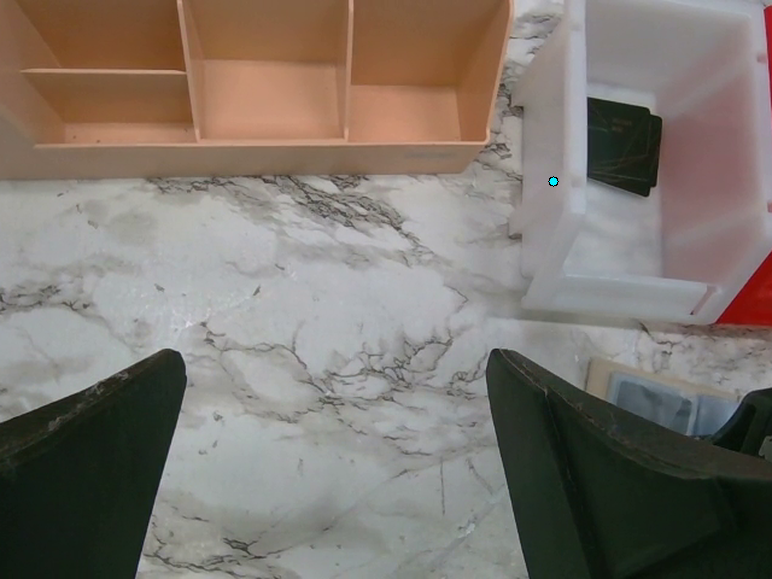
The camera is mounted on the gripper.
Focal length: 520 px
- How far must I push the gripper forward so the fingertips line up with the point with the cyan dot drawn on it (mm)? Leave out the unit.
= 146
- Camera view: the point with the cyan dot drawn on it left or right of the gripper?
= right
